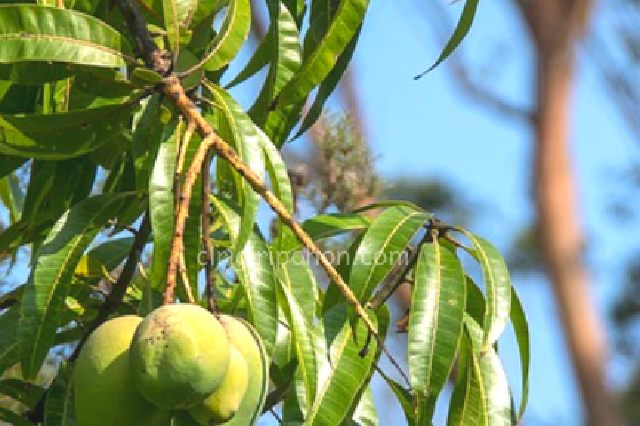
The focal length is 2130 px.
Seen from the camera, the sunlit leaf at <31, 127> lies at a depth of 1.88 m.
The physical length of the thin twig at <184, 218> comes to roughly 0.13 m.
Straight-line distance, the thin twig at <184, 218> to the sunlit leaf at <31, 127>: 0.28 m.
